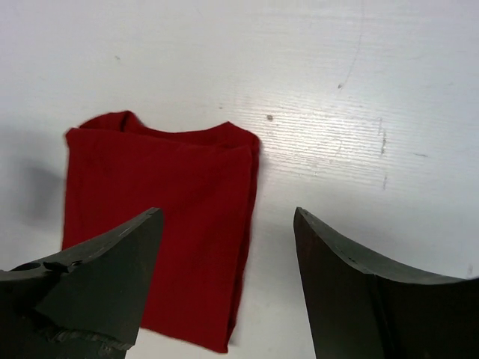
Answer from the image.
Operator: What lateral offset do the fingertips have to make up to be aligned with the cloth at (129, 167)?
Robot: left by 0.120 m
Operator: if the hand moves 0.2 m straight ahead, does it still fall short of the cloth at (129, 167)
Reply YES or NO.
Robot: NO
